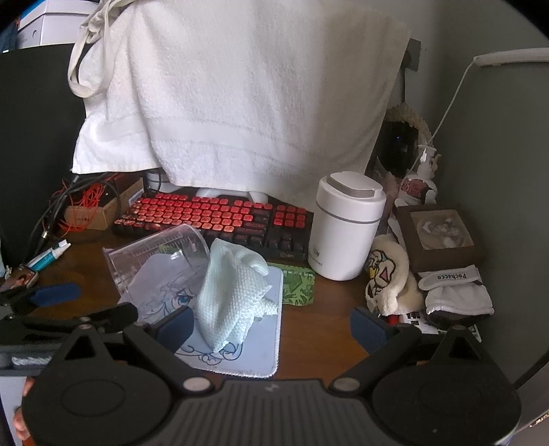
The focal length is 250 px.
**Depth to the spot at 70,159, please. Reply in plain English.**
The depth of the spot at 70,159 is 36.4 cm.

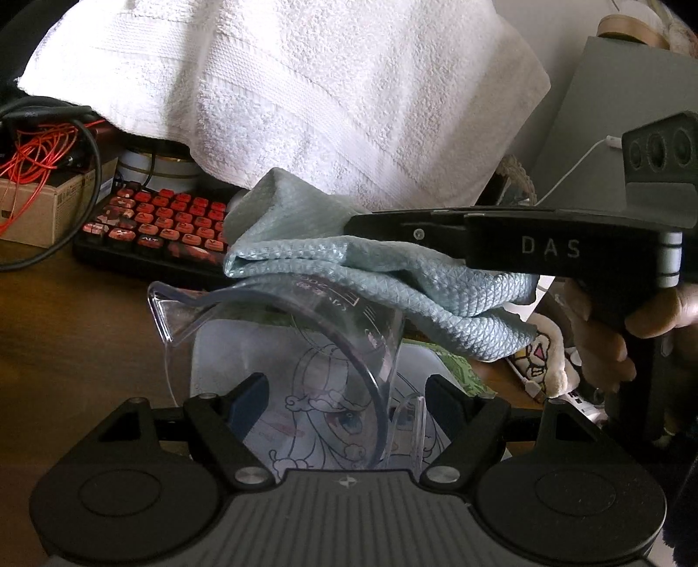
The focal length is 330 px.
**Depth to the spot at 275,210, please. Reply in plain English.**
The depth of the spot at 275,210 is 13.3 cm.

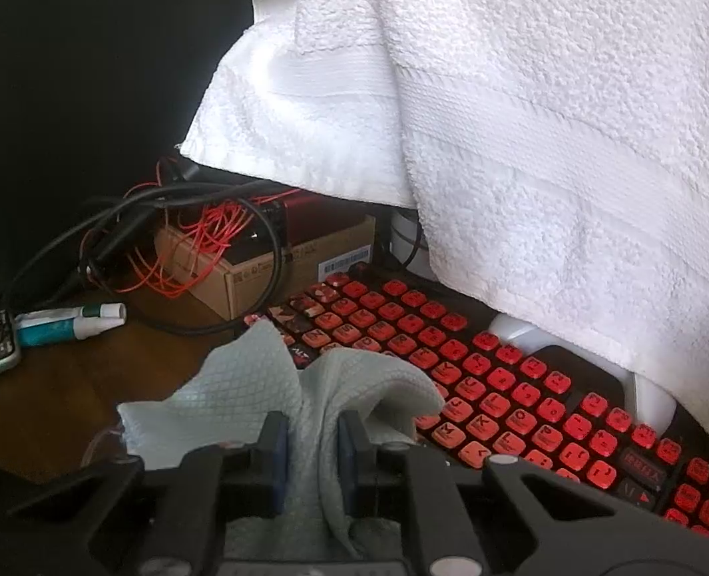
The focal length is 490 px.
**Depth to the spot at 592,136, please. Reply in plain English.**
The depth of the spot at 592,136 is 24.0 cm.

